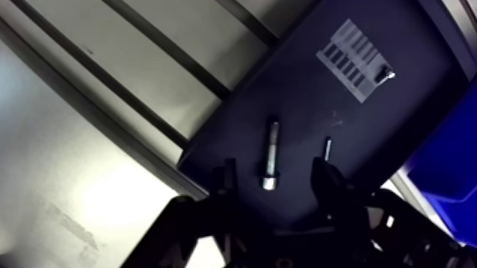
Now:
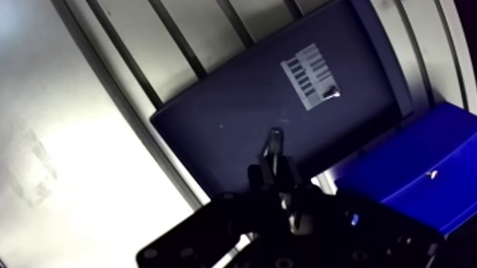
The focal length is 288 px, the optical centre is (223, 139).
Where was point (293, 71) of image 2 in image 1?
[333, 60]
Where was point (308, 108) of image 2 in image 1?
[362, 100]
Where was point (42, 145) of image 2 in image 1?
[69, 217]
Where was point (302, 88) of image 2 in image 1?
[349, 78]
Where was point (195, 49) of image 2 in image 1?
[207, 66]
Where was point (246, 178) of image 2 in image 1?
[308, 198]
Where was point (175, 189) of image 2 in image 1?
hidden
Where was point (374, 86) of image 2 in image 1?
[428, 52]
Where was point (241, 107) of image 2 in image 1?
[282, 121]
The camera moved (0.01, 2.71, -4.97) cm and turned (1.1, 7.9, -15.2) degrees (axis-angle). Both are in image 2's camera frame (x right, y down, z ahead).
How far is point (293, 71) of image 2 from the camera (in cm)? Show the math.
In image 1: (333, 60)
Lens distortion: too large to triangulate
Depth by eye ≈ 23.8 cm
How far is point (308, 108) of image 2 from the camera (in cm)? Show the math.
In image 1: (362, 100)
Lens distortion: too large to triangulate
Depth by eye ≈ 25.1 cm
